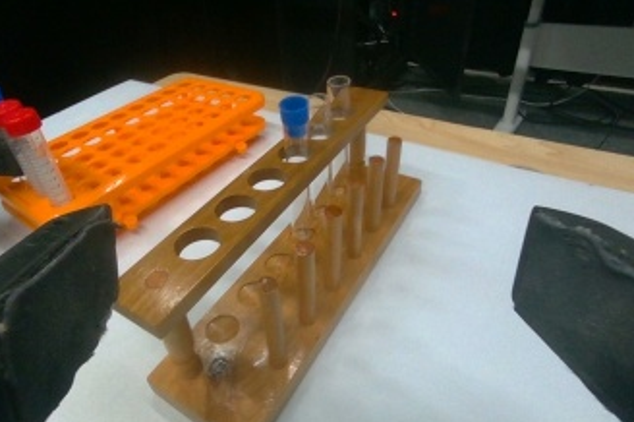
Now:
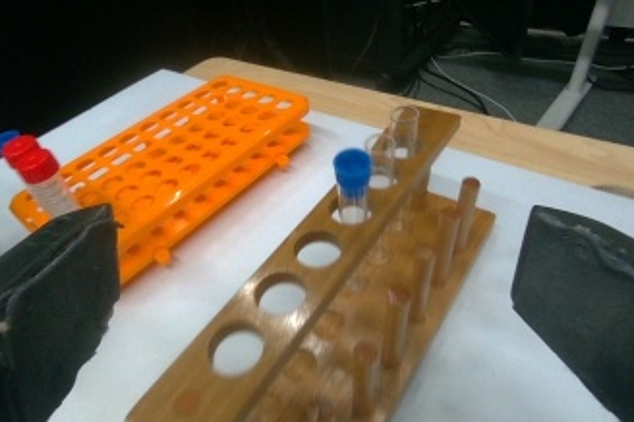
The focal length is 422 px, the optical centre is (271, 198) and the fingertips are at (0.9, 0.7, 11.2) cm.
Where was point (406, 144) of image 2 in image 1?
[342, 113]
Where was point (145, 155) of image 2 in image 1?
[115, 138]
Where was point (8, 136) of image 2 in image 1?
out of view
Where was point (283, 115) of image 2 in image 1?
[240, 107]
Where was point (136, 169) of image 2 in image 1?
[106, 149]
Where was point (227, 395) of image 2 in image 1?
[192, 271]
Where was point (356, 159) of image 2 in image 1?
[296, 102]
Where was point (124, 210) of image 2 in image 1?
[94, 179]
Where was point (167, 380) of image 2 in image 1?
[140, 266]
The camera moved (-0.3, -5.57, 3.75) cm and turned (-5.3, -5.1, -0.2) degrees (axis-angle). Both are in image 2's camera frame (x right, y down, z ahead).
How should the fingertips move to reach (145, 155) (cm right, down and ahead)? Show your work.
Match in image 1: (115, 138)
Lens distortion: small
Corrected for the turn = (115, 138) rotated by (5.3, 5.1, 0.2) degrees = (154, 99)
Shift in y = 99 - 155 = -56 px
Pixels from centre = 99 - 198 = -99 px
Depth = (focal length · move down - pixels from centre · move ahead) / shift = (422 · (-5.57) - (-99) · 3.75) / (-56) = (-2350.54 - (-371.25)) / (-56) = -1979.29 / (-56) = 35.3 cm
Right of the camera = (x - centre x) · depth / focal length = (145 - 271) · 35.3 / 422 = -10.5 cm
Down from the camera = (y - centre y) · depth / focal length = (155 - 198) · 35.3 / 422 = -3.6 cm
From the fingertips = (right, down, depth) - fingertips = (-10.5, -3.6, 35.3) - (0.9, 0.7, 11.2) = (-11.4, -4.3, 24.1) cm
If I closed now, would that point be between the fingertips? no
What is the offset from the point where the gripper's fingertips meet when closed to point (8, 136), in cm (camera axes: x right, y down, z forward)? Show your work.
Match in image 1: out of view, so can't triangulate
Estimated depth ≈ 26.1 cm
Right of the camera = (x - centre x) · depth / focal length = (8 - 271) · 26.1 / 422 = -16.3 cm
Down from the camera = (y - centre y) · depth / focal length = (136 - 198) · 26.1 / 422 = -3.8 cm
From the fingertips = (right, down, depth) - fingertips = (-16.3, -3.8, 26.1) - (0.9, 0.7, 11.2) = (-17.2, -4.5, 14.9) cm
If I closed now, would that point be between the fingertips? no
